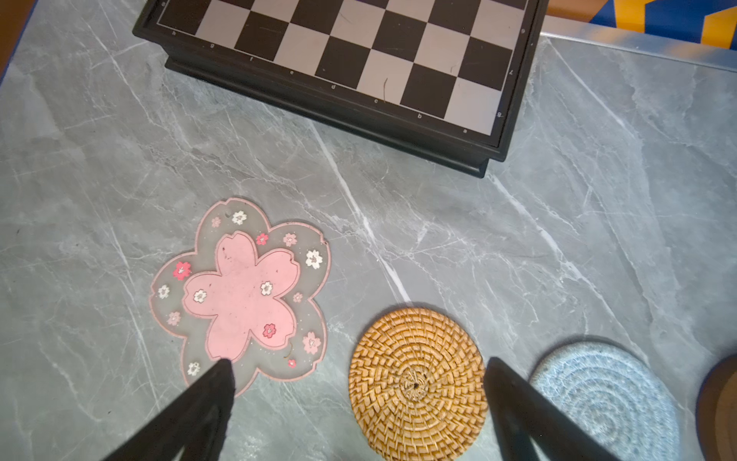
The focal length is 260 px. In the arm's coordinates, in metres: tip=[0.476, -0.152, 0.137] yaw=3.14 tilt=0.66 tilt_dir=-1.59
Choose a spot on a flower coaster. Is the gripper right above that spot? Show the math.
Flower coaster: at (234, 292)
Where the gripper would land: (360, 321)
Error right in the picture ≈ -0.106 m
Error up in the picture ≈ 0.022 m
Picture right, in the arm's axes = (cos(yaw), sin(yaw)) = (cos(3.14), sin(3.14)) = (-1.000, 0.002)
Picture up, in the arm's axes = (-sin(yaw), cos(yaw)) = (-0.002, -1.000)
Move = error right × picture right + error up × picture up = -0.106 × (-1.000, 0.002) + 0.022 × (-0.002, -1.000) = (0.106, -0.022) m
New position = tip + move = (0.476, -0.152) + (0.106, -0.022) = (0.582, -0.174) m
Distance to move = √(0.106² + (-0.022)²) = 0.108 m
Lined up (within 0.02 m)? 0.108 ≥ 0.02, so no
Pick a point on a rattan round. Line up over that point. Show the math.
Rattan round: at (415, 377)
Where the gripper would land: (360, 321)
Error right in the picture ≈ 0.043 m
Error up in the picture ≈ -0.039 m
Picture right, in the arm's axes = (cos(yaw), sin(yaw)) = (cos(3.14), sin(3.14)) = (-1.000, 0.002)
Picture up, in the arm's axes = (-sin(yaw), cos(yaw)) = (-0.002, -1.000)
Move = error right × picture right + error up × picture up = 0.043 × (-1.000, 0.002) + (-0.039) × (-0.002, -1.000) = (-0.043, 0.039) m
New position = tip + move = (0.476, -0.152) + (-0.043, 0.039) = (0.433, -0.113) m
Distance to move = √((-0.043)² + 0.039²) = 0.058 m
Lined up before moving (within 0.02 m)? 0.058 ≥ 0.02, so no
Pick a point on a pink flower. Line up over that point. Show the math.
Pink flower: at (311, 341)
Where the gripper would land: (360, 321)
Error right in the picture ≈ -0.040 m
Error up in the picture ≈ -0.015 m
Picture right, in the arm's axes = (cos(yaw), sin(yaw)) = (cos(3.14), sin(3.14)) = (-1.000, 0.002)
Picture up, in the arm's axes = (-sin(yaw), cos(yaw)) = (-0.002, -1.000)
Move = error right × picture right + error up × picture up = -0.040 × (-1.000, 0.002) + (-0.015) × (-0.002, -1.000) = (0.040, 0.015) m
New position = tip + move = (0.476, -0.152) + (0.040, 0.015) = (0.516, -0.137) m
Distance to move = √(0.040² + 0.015²) = 0.043 m
Lined up before moving (within 0.02 m)? 0.043 ≥ 0.02, so no
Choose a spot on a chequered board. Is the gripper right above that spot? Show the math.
Chequered board: at (423, 55)
Where the gripper would land: (360, 321)
Error right in the picture ≈ 0.052 m
Error up in the picture ≈ 0.194 m
Picture right, in the arm's axes = (cos(yaw), sin(yaw)) = (cos(3.14), sin(3.14)) = (-1.000, 0.002)
Picture up, in the arm's axes = (-sin(yaw), cos(yaw)) = (-0.002, -1.000)
Move = error right × picture right + error up × picture up = 0.052 × (-1.000, 0.002) + 0.194 × (-0.002, -1.000) = (-0.052, -0.194) m
New position = tip + move = (0.476, -0.152) + (-0.052, -0.194) = (0.424, -0.346) m
Distance to move = √((-0.052)² + (-0.194)²) = 0.201 m
Lined up (within 0.02 m)? 0.201 ≥ 0.02, so no
